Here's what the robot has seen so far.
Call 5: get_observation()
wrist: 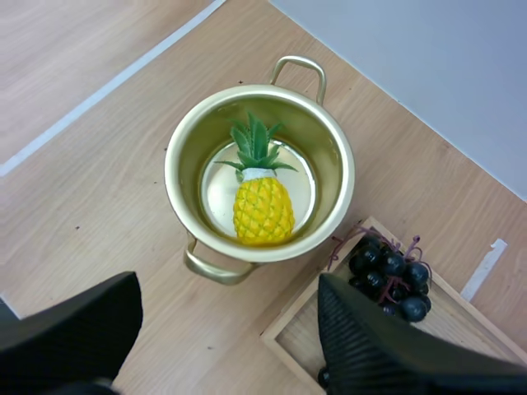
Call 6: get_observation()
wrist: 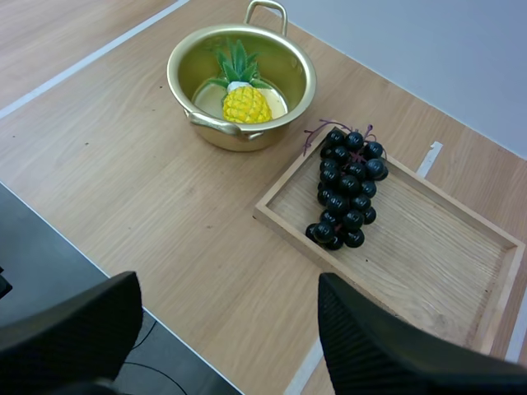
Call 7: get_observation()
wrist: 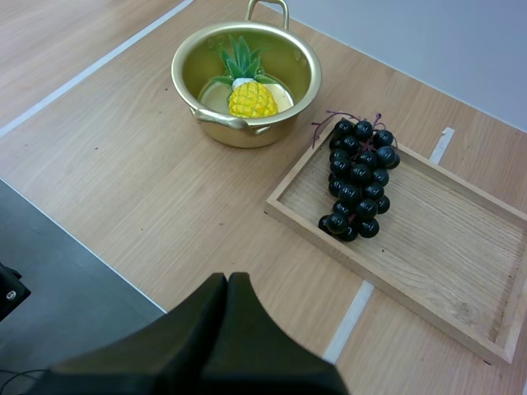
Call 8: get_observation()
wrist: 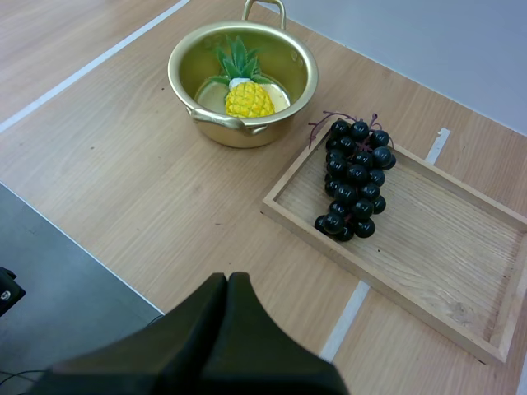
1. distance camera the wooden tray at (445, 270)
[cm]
32.6 cm.
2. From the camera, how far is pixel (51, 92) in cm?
40.8 cm.
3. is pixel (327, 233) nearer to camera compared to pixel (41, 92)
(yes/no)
Yes.
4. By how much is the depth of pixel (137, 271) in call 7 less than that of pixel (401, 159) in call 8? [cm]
6.6 cm.
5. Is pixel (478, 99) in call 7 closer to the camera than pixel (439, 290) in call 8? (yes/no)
No.
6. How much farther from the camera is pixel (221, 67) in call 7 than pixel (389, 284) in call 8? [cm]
11.4 cm.
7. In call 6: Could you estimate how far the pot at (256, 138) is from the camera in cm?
34.0 cm.
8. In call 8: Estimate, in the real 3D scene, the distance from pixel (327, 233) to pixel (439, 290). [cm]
12.6 cm.
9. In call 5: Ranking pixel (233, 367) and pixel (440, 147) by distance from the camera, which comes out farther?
Pixel (440, 147).
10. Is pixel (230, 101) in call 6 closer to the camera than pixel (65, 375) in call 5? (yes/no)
No.
